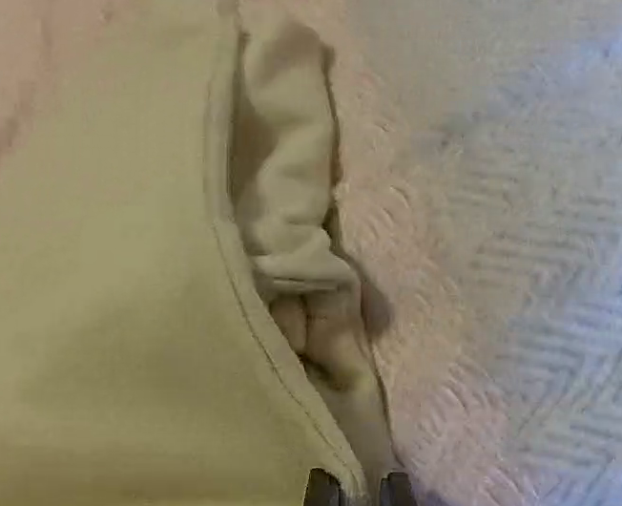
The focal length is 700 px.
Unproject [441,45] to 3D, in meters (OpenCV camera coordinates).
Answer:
(0.040, -0.066, 0.217)

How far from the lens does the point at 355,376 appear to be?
17.1 cm

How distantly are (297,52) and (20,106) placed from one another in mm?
212

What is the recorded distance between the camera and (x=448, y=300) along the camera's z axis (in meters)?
0.179

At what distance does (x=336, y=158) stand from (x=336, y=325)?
0.058m

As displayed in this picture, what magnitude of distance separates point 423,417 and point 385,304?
31 mm

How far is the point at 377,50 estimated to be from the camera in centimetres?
23.2

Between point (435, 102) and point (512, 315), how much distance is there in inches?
2.88

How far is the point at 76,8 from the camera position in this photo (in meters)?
0.375

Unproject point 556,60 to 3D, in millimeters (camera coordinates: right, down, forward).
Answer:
(69, -56, 189)

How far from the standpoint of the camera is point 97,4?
36.1cm

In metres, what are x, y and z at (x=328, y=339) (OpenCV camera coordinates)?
(0.004, 0.021, 0.174)

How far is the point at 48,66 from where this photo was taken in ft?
1.211

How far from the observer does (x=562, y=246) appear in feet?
0.549

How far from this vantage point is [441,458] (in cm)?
16.2

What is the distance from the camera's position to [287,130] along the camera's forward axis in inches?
8.08
